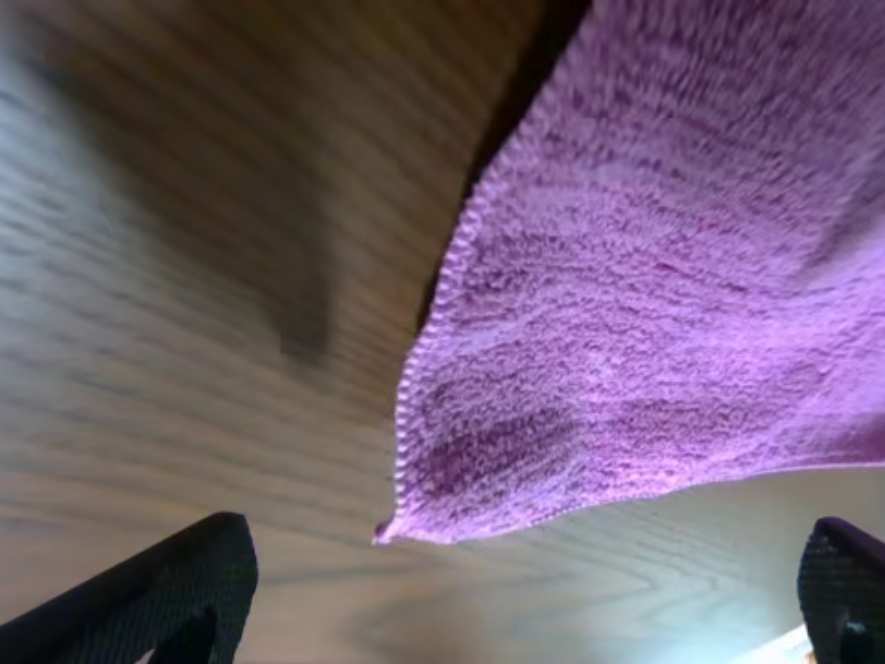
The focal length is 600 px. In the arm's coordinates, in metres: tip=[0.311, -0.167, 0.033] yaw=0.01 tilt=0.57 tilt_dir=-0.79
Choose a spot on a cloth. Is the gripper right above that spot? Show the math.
Cloth: pixel (777, 255)
Spot straight below the gripper: (447, 390)
Error right in the image ≈ 0.075 m
Error up in the image ≈ 0.008 m
Image right, in the arm's axes = (cos(yaw), sin(yaw)) = (cos(0.01), sin(0.01)) = (1.000, 0.010)
Image up, in the arm's axes = (-sin(yaw), cos(yaw)) = (-0.010, 1.000)
Move = error right × image right + error up × image up = 0.075 × (1.000, 0.010) + 0.008 × (-0.010, 1.000) = (0.075, 0.009) m
Target = tip + move = (0.311, -0.167) + (0.075, 0.009) = (0.386, -0.158) m
Distance to move = √(0.075² + 0.009²) = 0.076 m
Lined up (within 0.02 m)? 0.076 ≥ 0.02, so no
